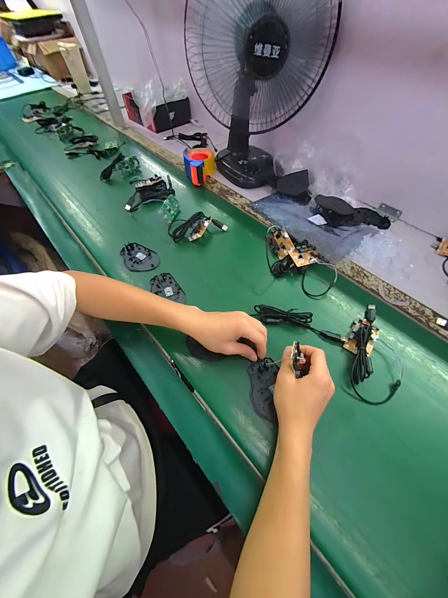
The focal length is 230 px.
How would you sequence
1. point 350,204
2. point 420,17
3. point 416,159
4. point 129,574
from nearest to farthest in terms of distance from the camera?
point 129,574 → point 420,17 → point 416,159 → point 350,204

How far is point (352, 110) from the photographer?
593mm

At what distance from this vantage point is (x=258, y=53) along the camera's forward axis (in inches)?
18.96

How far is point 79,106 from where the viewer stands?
1252 mm

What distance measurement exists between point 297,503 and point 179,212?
0.670m

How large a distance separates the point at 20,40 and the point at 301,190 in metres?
2.385

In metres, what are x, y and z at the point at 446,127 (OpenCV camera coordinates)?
(0.490, -0.377, 0.497)

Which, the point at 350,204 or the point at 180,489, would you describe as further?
the point at 350,204

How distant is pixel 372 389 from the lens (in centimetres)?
37.8

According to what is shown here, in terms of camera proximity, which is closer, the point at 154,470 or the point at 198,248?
the point at 154,470

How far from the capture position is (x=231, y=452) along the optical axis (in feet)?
1.063

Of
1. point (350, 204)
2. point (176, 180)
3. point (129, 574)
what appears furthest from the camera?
point (176, 180)

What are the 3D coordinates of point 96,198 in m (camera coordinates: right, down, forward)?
(-0.429, -0.339, 0.763)

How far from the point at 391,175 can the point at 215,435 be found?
2.481 ft

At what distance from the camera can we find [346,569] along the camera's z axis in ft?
0.872

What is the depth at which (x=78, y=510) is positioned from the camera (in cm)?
28.3

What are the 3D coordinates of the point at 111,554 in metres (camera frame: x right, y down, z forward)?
(-0.168, 0.383, 0.339)

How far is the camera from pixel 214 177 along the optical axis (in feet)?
2.506

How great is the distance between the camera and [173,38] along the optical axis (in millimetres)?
933

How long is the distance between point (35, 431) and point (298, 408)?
1.116ft

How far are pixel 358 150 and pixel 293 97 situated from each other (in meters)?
0.224

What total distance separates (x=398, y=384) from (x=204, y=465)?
1.099ft

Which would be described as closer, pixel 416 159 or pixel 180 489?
pixel 180 489
